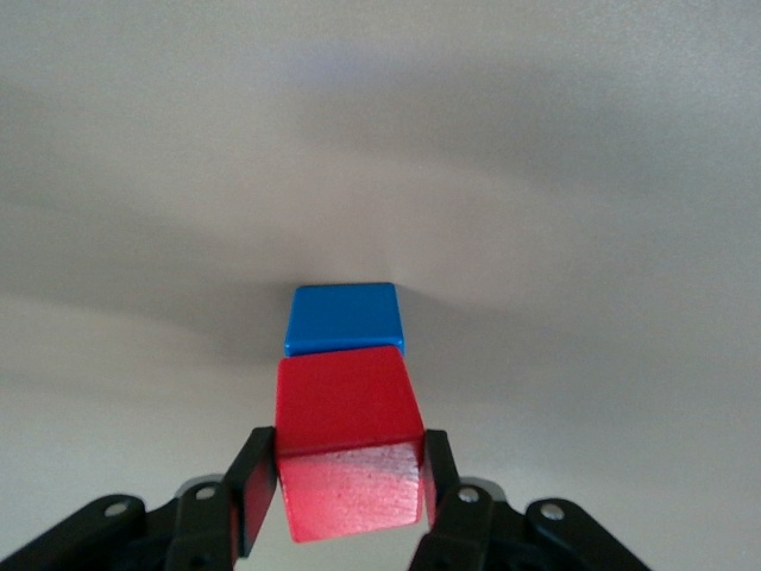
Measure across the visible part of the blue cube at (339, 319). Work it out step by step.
Physical size: about 4.9 cm
Edge pixels: (288, 320), (400, 318)
Apparent size = sqrt((400 - 288)^2 + (320 - 318)^2) = 112 px
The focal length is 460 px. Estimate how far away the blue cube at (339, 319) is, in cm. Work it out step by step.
Depth = focal length * physical size / apparent size = 460 * 4.9 / 112 = 20.1 cm
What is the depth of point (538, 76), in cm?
18.1
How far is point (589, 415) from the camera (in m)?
0.28
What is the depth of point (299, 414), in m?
0.16
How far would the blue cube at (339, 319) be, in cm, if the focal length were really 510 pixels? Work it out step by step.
Depth = focal length * physical size / apparent size = 510 * 4.9 / 112 = 22.3 cm
